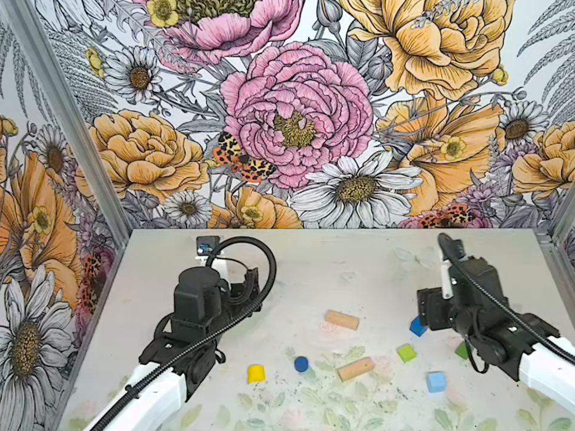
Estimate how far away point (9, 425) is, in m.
0.810
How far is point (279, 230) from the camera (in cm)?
123.6
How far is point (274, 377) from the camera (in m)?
0.966
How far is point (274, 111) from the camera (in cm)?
99.8
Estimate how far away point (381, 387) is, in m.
0.949
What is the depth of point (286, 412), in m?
0.916
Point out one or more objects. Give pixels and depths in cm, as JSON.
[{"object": "yellow wooden block", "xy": [256, 373], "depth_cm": 96.0}]
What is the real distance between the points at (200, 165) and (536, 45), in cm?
76.9
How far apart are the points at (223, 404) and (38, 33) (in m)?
0.785
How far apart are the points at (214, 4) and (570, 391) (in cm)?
85.7
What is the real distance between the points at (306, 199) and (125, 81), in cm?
48.5
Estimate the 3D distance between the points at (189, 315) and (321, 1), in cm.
62.8
